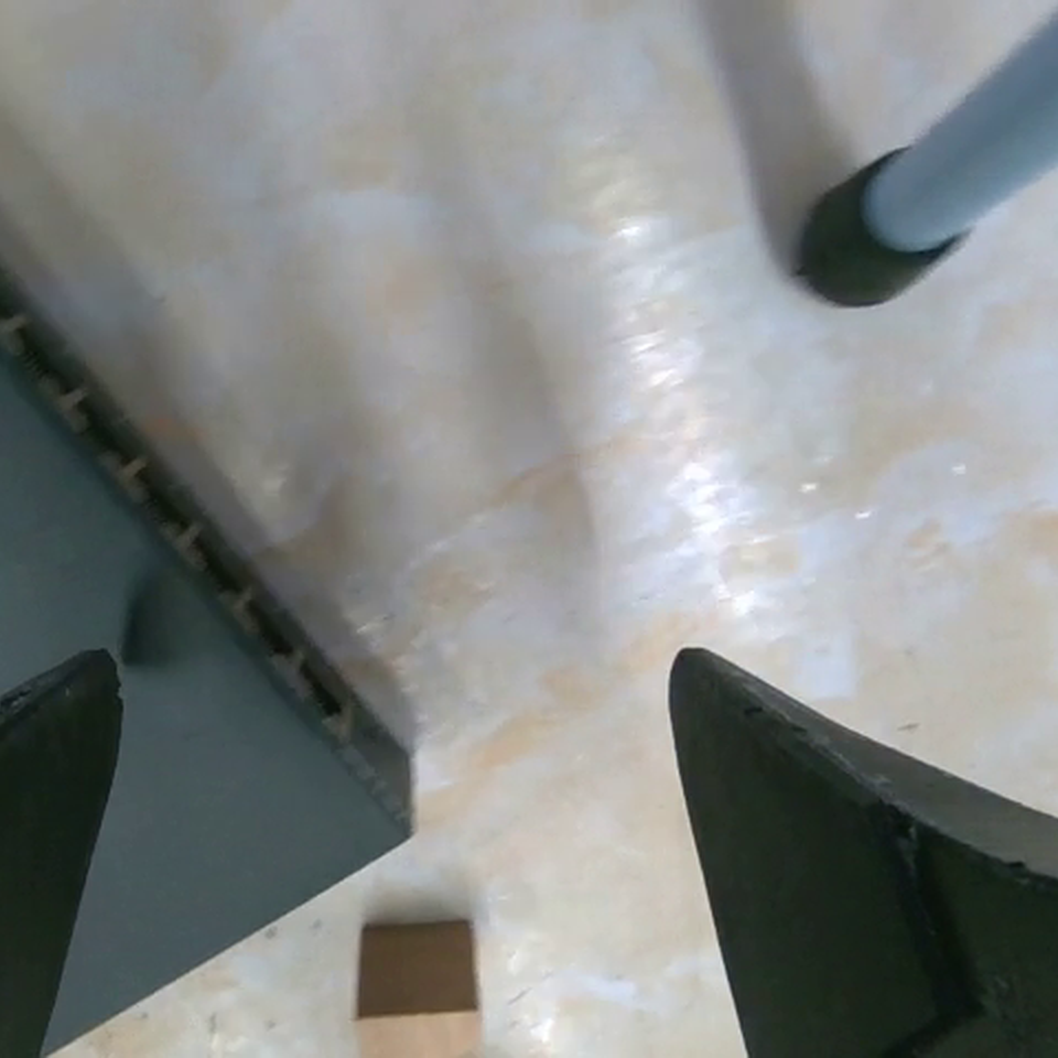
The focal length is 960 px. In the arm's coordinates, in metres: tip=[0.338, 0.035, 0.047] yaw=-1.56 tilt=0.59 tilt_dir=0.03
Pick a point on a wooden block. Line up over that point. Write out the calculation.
Wooden block: pixel (415, 1012)
Spot straight below the gripper: (399, 595)
Error right in the picture ≈ 0.004 m
Error up in the picture ≈ -0.079 m
Picture right, in the arm's axes = (cos(yaw), sin(yaw)) = (cos(-1.56), sin(-1.56)) = (0.011, -1.000)
Picture up, in the arm's axes = (-sin(yaw), cos(yaw)) = (1.000, 0.011)
Move = error right × picture right + error up × picture up = 0.004 × (0.011, -1.000) + (-0.079) × (1.000, 0.011) = (-0.079, -0.005) m
New position = tip + move = (0.338, 0.035) + (-0.079, -0.005) = (0.259, 0.030) m
Length of the move = √((-0.079)² + (-0.005)²) = 0.079 m
Lined up before the move (within 0.02 m)? 0.079 ≥ 0.02, so no
